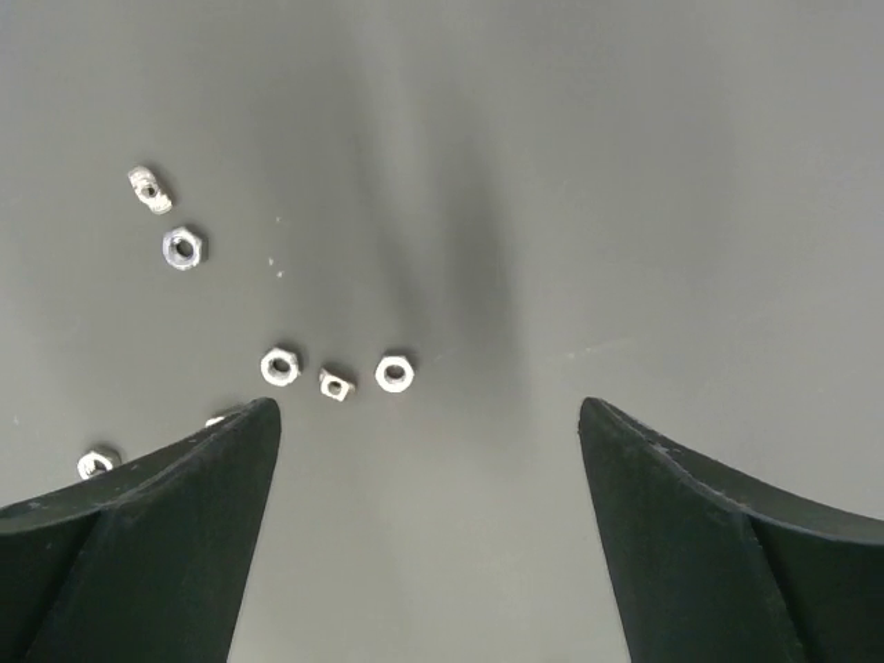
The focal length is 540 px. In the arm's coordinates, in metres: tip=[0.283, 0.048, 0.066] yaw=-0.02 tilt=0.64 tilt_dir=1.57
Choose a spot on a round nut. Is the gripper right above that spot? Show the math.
Round nut: pixel (394, 373)
Where the gripper would land: (432, 357)
Gap right in the image ≈ -0.014 m
Gap up in the image ≈ -0.006 m
Image right, in the arm's axes = (cos(yaw), sin(yaw)) = (cos(-0.02), sin(-0.02)) = (1.000, -0.020)
Image up, in the arm's axes = (-sin(yaw), cos(yaw)) = (0.020, 1.000)
Move = gap right × image right + gap up × image up = -0.014 × (1.000, -0.020) + (-0.006) × (0.020, 1.000) = (-0.014, -0.006) m
New position = tip + move = (0.283, 0.048) + (-0.014, -0.006) = (0.269, 0.042) m
Distance to move = √((-0.014)² + (-0.006)²) = 0.015 m
Lined up (within 0.02 m)? 0.015 < 0.02, so yes
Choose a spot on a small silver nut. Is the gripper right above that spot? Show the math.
Small silver nut: pixel (281, 369)
Where the gripper would land: (432, 357)
Gap right in the image ≈ -0.056 m
Gap up in the image ≈ -0.005 m
Image right, in the arm's axes = (cos(yaw), sin(yaw)) = (cos(-0.02), sin(-0.02)) = (1.000, -0.020)
Image up, in the arm's axes = (-sin(yaw), cos(yaw)) = (0.020, 1.000)
Move = gap right × image right + gap up × image up = -0.056 × (1.000, -0.020) + (-0.005) × (0.020, 1.000) = (-0.056, -0.004) m
New position = tip + move = (0.283, 0.048) + (-0.056, -0.004) = (0.227, 0.044) m
Distance to move = √((-0.056)² + (-0.004)²) = 0.056 m
Lined up (within 0.02 m)? 0.056 ≥ 0.02, so no
